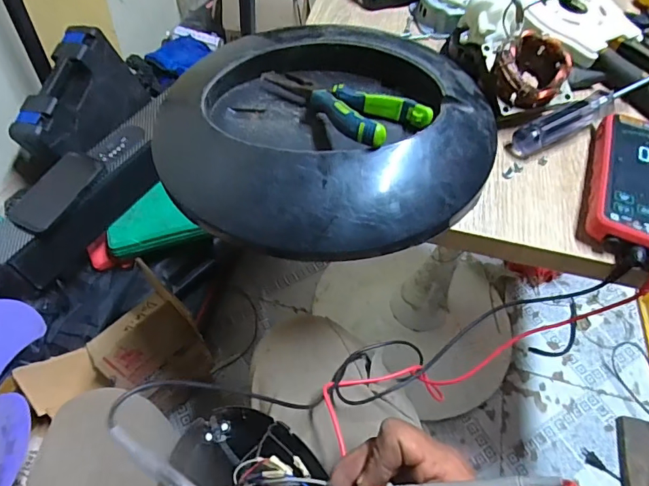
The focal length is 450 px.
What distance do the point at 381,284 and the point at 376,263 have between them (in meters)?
0.060

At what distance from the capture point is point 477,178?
0.378m

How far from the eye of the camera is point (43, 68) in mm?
941

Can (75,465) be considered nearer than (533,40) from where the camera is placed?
Yes

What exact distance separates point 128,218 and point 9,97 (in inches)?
16.09

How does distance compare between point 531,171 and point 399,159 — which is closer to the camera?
point 399,159

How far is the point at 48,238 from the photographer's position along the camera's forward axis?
0.752 metres

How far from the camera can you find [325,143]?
410 mm

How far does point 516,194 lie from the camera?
0.402 metres

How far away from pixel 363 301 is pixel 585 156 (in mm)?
730

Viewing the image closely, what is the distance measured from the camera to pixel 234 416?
16.67 inches

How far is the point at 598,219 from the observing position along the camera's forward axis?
362 mm

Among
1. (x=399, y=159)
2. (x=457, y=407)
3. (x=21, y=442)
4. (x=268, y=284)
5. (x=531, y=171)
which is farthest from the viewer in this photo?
(x=268, y=284)

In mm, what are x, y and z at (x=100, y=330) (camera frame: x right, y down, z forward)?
(-420, 163, 826)

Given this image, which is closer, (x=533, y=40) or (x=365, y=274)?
(x=533, y=40)

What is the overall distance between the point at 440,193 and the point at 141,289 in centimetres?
73.4

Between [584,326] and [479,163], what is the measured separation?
989mm

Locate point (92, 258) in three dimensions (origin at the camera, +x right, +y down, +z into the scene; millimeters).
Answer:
(-470, 31, 894)

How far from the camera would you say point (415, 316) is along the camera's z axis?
3.344ft

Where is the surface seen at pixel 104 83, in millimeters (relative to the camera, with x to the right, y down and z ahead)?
(-504, -367, 1014)

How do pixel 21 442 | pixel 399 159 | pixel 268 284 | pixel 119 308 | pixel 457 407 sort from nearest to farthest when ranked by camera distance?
pixel 399 159 < pixel 21 442 < pixel 119 308 < pixel 457 407 < pixel 268 284

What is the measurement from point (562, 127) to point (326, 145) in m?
0.213

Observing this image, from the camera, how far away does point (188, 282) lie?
0.972 metres
